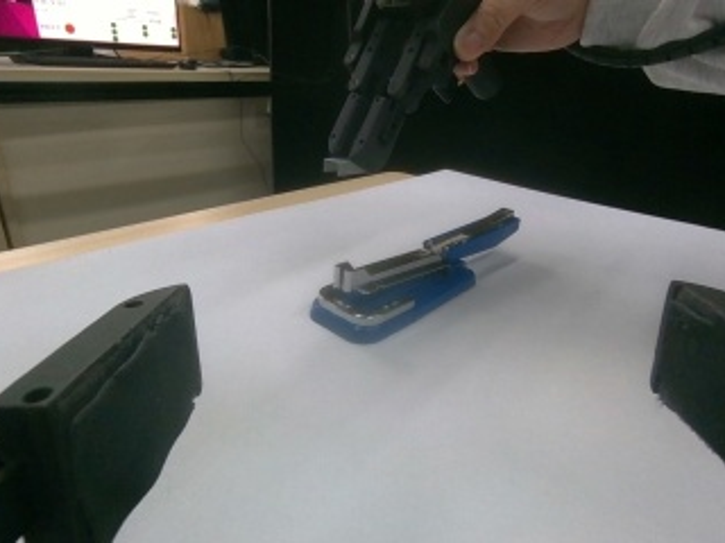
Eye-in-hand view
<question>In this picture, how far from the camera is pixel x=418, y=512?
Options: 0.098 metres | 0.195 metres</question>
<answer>0.195 metres</answer>
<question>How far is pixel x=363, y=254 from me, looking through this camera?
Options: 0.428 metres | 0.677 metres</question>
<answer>0.428 metres</answer>
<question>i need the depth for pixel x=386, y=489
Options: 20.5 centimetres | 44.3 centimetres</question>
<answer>20.5 centimetres</answer>
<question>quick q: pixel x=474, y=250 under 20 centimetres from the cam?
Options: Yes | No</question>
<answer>No</answer>
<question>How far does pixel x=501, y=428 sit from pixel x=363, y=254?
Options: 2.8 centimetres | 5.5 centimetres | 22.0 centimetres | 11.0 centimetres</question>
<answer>22.0 centimetres</answer>
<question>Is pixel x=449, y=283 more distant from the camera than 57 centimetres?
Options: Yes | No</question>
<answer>No</answer>
